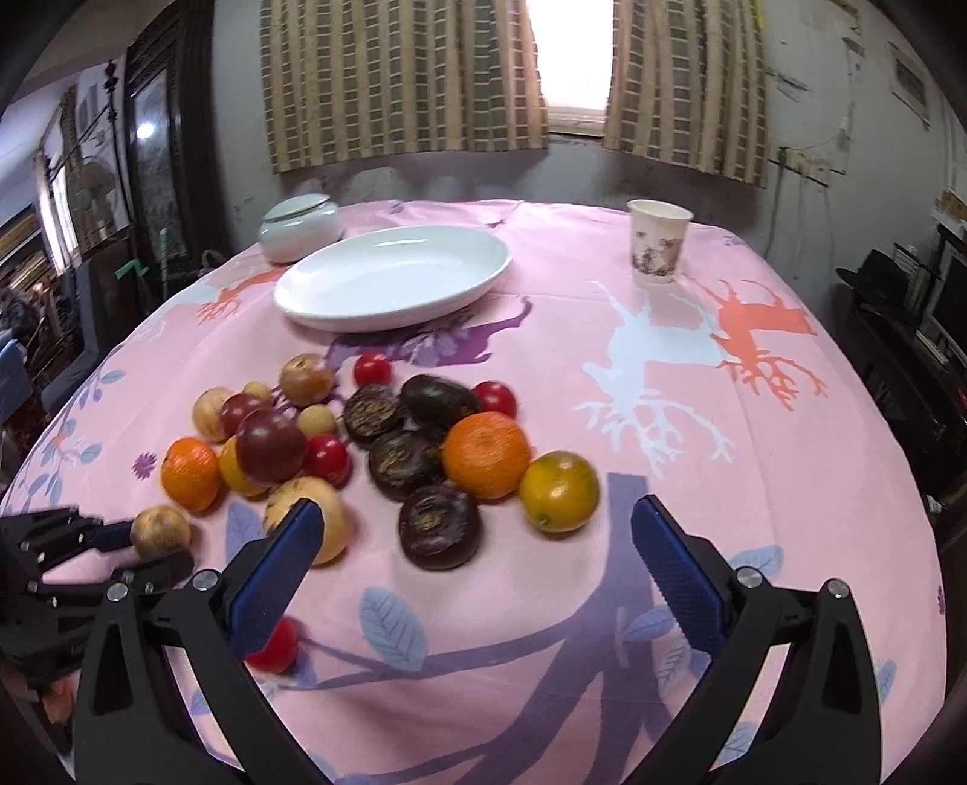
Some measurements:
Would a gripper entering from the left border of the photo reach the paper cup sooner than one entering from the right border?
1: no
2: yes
1
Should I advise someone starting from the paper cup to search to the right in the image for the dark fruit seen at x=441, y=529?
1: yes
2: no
2
